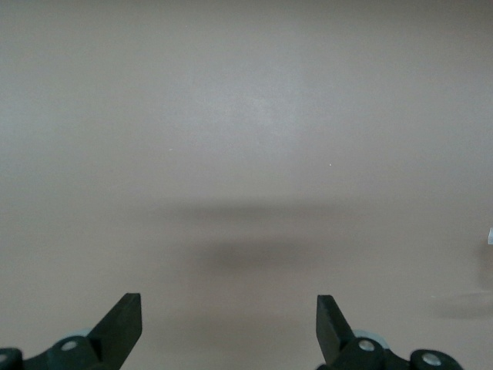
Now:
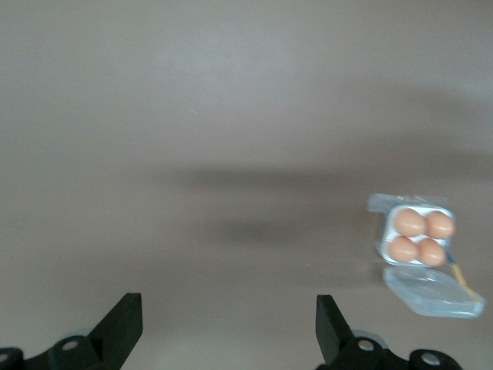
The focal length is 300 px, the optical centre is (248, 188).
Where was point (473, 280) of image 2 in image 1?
out of view
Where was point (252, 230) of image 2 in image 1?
[381, 264]
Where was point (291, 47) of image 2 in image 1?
[415, 104]
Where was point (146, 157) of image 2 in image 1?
[290, 202]
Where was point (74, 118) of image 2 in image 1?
[231, 172]
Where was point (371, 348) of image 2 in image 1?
on the gripper
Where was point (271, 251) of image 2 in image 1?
[399, 283]
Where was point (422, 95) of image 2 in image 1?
out of view
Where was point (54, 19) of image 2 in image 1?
[221, 96]
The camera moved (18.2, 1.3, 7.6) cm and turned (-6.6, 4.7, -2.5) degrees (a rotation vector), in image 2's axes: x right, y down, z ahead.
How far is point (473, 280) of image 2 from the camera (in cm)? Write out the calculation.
Same point in image 1: out of view, so can't triangulate
Depth: about 52.9 cm
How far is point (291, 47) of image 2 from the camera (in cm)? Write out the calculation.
Same point in image 1: (415, 104)
Lens distortion: small
Corrected for the turn = (415, 104) rotated by (6.6, -4.7, 2.5) degrees = (394, 77)
Disparity in x = 394 - 291 = 103 px
Pixels from centre = 394 - 248 = 146 px
Depth = (focal length * move right - pixels from centre * move ahead) / disparity = (300 * 18.2 - 146 * 7.6) / 103 = (5460 - 1109.6) / 103 = 4350.4 / 103 = 42.2 cm
